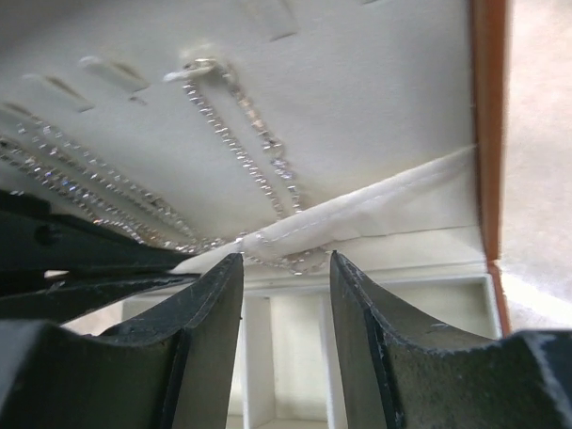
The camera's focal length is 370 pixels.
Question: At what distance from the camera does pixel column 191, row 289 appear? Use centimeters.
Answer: about 10.2 centimeters

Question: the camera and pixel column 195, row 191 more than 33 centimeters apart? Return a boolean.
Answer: false

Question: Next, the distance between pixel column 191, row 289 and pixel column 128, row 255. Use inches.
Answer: about 3.0 inches

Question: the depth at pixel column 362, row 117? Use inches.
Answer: about 4.8 inches

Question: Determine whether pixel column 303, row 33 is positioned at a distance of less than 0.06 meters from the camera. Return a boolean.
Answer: false

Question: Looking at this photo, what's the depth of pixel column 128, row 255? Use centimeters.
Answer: about 16.5 centimeters

